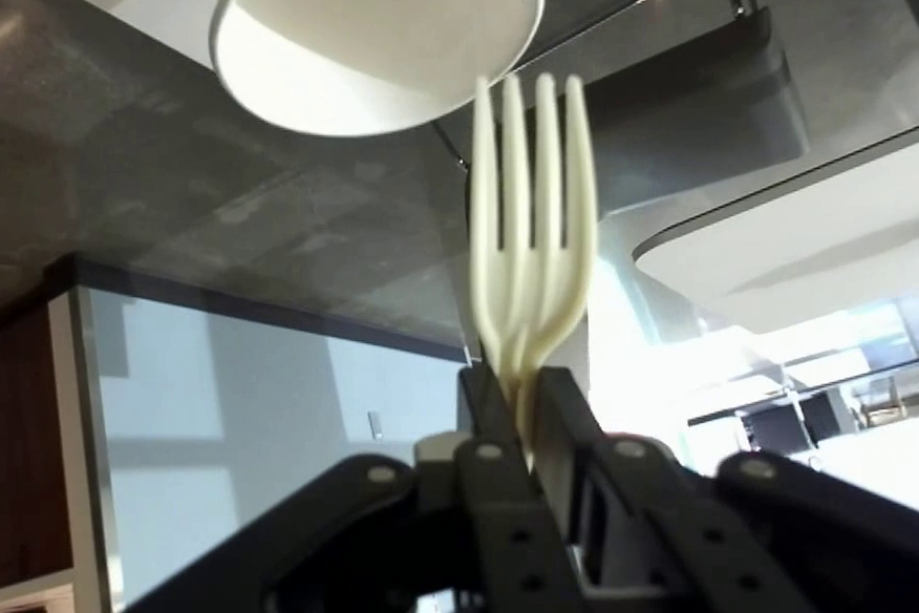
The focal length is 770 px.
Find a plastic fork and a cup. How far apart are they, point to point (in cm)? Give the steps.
Plastic fork: pixel (522, 253), depth ~ 16.7 cm
Cup: pixel (363, 30), depth ~ 22.9 cm
Offset in the image plane ~ 8.1 cm
Depth offset = 22.9 - 16.7 = 6.2 cm
Straight-line distance = sqrt(offset in the image plane**2 + depth offset**2) = sqrt(8.1**2 + 6.2**2) = 10.2 cm
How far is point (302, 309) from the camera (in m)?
2.78
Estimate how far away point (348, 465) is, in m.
0.12
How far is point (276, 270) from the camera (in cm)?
241.4
